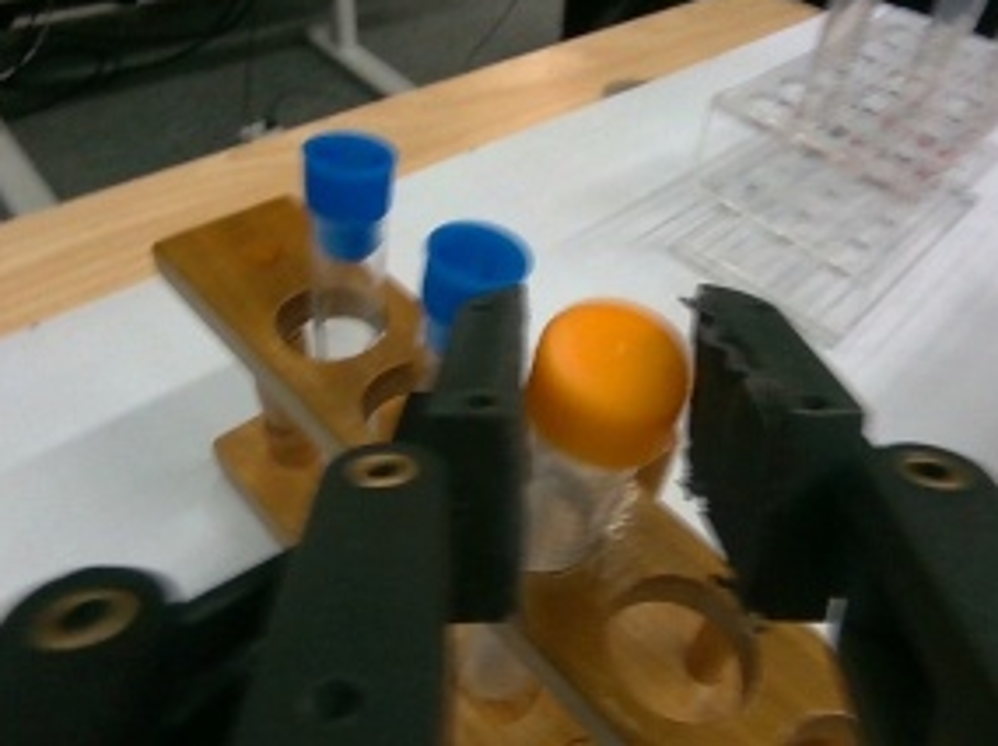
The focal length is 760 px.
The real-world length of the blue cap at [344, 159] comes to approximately 2.3 cm.
